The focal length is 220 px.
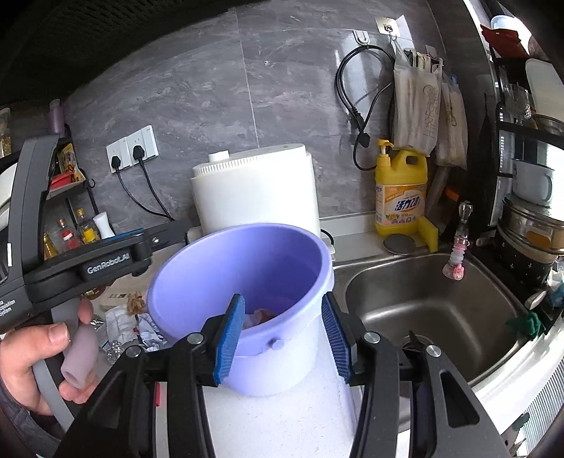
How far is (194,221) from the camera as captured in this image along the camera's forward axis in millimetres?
557

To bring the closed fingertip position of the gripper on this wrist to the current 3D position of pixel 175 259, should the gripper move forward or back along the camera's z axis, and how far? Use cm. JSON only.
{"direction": "forward", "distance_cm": 11.9}

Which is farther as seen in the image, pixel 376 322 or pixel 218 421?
pixel 376 322

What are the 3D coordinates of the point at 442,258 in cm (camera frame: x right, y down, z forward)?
(39.1, 4.2, 42.3)

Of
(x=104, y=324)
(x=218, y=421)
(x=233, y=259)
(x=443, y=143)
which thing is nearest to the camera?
(x=218, y=421)

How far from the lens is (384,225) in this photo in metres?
0.497

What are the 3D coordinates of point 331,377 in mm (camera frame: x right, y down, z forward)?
(65, 180, 240)

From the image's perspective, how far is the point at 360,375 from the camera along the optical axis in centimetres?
6.4

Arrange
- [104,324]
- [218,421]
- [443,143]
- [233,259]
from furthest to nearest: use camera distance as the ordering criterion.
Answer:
[443,143]
[104,324]
[233,259]
[218,421]

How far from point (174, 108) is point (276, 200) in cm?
38.9

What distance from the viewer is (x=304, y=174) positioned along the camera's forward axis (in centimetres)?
30.1

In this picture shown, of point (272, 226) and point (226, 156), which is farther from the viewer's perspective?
point (226, 156)

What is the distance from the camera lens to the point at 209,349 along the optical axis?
0.067 metres

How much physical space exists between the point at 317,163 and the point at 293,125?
0.368 ft

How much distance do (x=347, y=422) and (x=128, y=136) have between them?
0.742 m

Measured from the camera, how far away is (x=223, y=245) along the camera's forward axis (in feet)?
0.970

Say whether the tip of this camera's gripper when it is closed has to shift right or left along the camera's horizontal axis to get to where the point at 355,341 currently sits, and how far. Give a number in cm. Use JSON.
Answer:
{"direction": "right", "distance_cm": 2.7}

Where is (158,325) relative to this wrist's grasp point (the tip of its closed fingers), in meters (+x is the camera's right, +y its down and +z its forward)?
(-0.105, 0.034, 0.022)

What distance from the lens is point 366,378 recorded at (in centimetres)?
6.2

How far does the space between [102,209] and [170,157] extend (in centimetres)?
31.6

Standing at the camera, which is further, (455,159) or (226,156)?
(455,159)

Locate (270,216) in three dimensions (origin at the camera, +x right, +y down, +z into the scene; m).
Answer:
(-0.016, -0.036, 0.307)

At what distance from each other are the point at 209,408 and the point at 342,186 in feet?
1.770

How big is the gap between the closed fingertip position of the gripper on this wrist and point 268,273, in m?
0.190

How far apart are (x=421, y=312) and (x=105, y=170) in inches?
38.49

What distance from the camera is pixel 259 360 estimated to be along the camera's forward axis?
0.165 m

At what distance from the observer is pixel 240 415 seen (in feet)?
0.678
